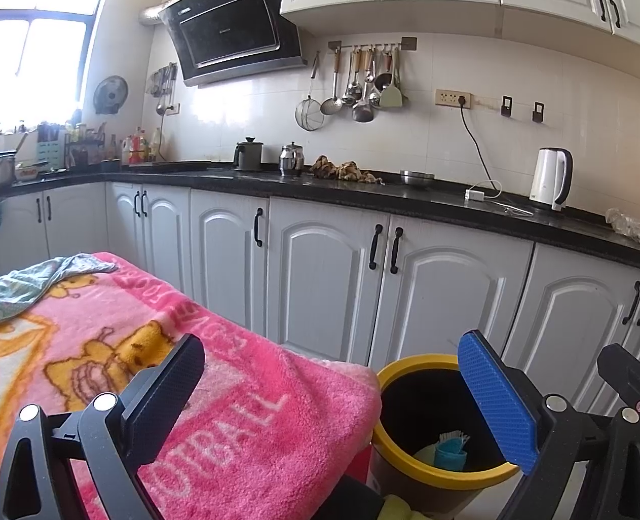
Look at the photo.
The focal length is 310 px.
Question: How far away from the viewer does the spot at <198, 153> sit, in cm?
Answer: ~181.7 centimeters

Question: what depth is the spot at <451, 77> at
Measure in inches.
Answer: ~42.6 inches

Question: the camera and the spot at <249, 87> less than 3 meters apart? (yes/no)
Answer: yes

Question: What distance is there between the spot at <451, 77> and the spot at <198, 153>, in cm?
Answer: ~153.6 centimeters

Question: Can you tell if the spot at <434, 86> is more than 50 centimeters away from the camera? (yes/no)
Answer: yes

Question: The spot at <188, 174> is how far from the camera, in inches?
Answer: ~44.9 inches

